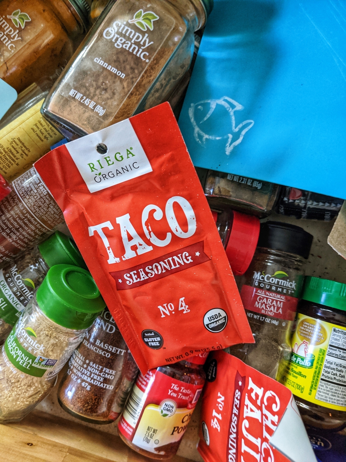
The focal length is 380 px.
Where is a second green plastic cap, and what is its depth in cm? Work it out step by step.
Pixel: (70, 297)
Edges: (47, 275), (94, 320)
Size in the image = sqrt((94 - 47)**2 + (320 - 275)**2) = 65 px
True size ~ 4.2 cm
Depth = focal length * true size / size in the image = 380 * 4.2 / 65 = 24.6 cm
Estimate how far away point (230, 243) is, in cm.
27.0
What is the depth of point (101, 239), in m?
0.26
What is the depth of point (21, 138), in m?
0.27
